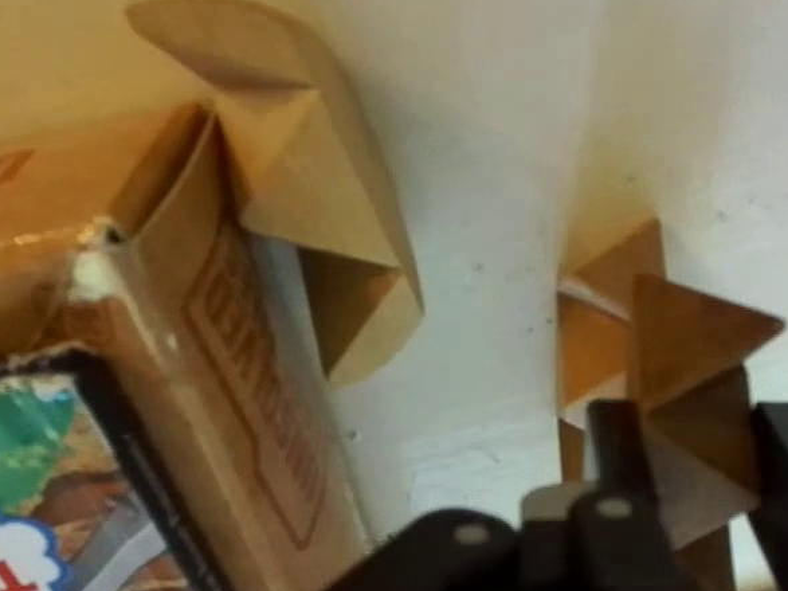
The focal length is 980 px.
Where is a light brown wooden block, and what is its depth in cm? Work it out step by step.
Position in the image: (302, 153)
Endpoints: (241, 195), (367, 125)
Apparent size = sqrt((367 - 241)^2 + (195 - 125)^2) = 144 px
Real size: about 2.5 cm
Distance from the camera = focal length * real size / apparent size = 980 * 2.5 / 144 = 17.0 cm
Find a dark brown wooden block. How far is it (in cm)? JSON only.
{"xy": [701, 341], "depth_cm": 17.3}
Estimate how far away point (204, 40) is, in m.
0.148
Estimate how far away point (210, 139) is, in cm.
16.5
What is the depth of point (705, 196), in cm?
19.3
